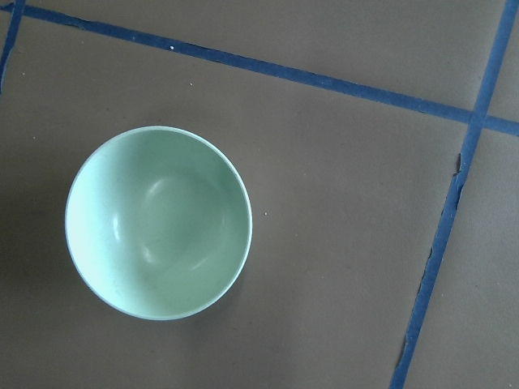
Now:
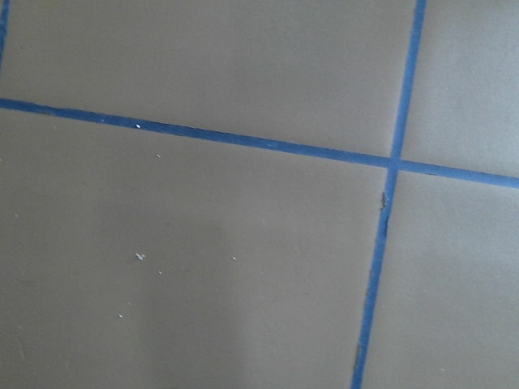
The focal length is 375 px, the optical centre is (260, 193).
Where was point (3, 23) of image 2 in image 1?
out of view
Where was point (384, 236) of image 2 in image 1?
[454, 208]
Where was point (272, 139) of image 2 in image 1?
[327, 76]
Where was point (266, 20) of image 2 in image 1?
out of view
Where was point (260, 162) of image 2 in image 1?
[309, 102]
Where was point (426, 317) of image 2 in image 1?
[496, 316]
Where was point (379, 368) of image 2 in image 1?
[426, 370]
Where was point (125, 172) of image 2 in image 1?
[151, 99]
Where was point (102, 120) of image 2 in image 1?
[133, 38]
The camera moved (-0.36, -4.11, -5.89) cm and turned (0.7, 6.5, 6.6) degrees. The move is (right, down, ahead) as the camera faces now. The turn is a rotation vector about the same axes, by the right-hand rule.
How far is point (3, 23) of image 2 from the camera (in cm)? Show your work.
Match in image 1: out of view, so can't triangulate
Depth by eye ≈ 36.2 cm
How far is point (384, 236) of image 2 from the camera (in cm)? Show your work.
Match in image 1: (454, 208)
Lens distortion: small
Corrected for the turn = (454, 208) rotated by (-0.7, -6.5, -6.6) degrees = (404, 193)
Shift in y = 193 − 236 = -43 px
Pixels from centre = 193 − 193 = 0 px
Depth = (focal length × move down − pixels from centre × move ahead) ÷ shift = (375 × (-4.11) − 0 × (-5.89)) ÷ (-43) = (-1541.25 − 0) ÷ (-43) = -1541.25 ÷ (-43) = 35.8 cm
